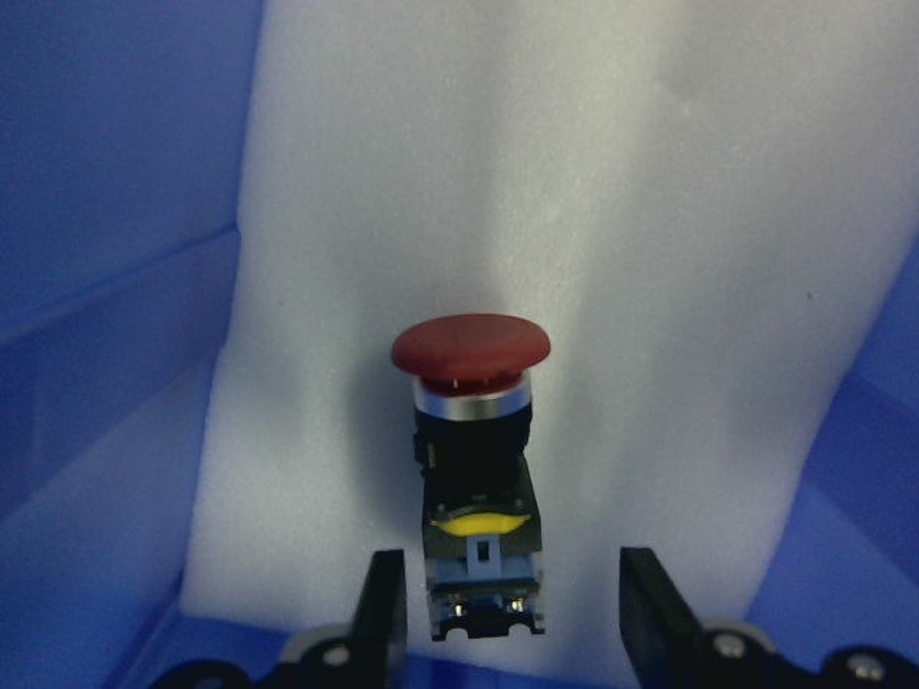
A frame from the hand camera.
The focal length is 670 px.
In this image, the foam liner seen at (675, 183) sits on the gripper's right.
Depth-wise, along the approach, the foam liner lies in front of the fingers by 2.4 cm.
